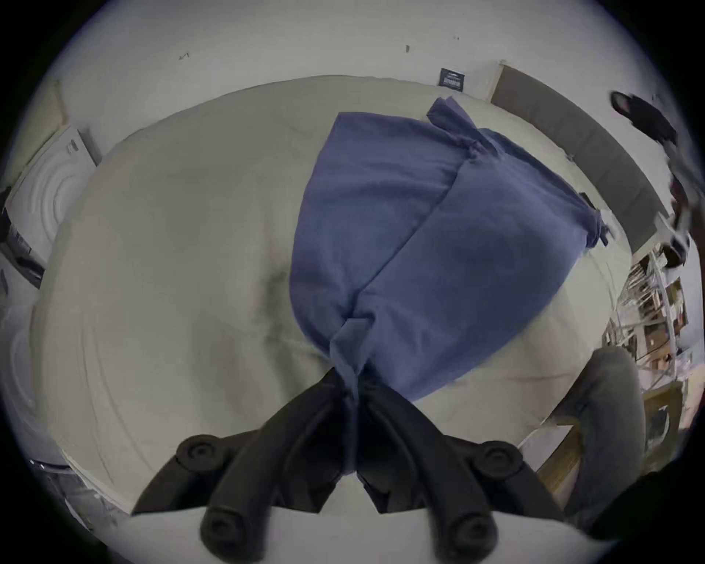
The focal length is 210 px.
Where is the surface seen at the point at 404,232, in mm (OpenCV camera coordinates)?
(47, -45, 182)

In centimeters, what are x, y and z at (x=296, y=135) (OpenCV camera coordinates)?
(-7.9, -20.9, 24.1)

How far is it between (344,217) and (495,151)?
273 millimetres

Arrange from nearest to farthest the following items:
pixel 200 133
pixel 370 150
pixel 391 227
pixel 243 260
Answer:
pixel 243 260 < pixel 391 227 < pixel 370 150 < pixel 200 133

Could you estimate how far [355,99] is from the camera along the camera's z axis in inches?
13.96

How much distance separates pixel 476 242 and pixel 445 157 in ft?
0.441

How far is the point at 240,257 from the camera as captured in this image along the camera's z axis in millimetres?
152

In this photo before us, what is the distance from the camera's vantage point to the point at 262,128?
253 mm

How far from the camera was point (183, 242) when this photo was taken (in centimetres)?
15.2

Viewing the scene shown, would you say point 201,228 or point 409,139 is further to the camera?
point 409,139

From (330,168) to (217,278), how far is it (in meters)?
0.156

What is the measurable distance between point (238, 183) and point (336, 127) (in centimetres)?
14.6

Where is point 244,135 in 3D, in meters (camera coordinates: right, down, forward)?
(-0.169, -0.230, 0.243)

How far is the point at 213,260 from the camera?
149mm

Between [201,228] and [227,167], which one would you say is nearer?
[201,228]

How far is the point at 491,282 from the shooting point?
162 mm

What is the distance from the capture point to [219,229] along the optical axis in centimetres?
16.0

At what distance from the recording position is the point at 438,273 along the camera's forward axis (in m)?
0.165

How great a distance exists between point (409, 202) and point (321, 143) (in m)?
0.145

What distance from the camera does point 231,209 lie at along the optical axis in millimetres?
170

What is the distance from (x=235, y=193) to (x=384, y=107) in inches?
14.65

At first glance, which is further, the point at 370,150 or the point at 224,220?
the point at 370,150

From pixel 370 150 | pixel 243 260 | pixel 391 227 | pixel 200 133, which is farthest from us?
pixel 200 133
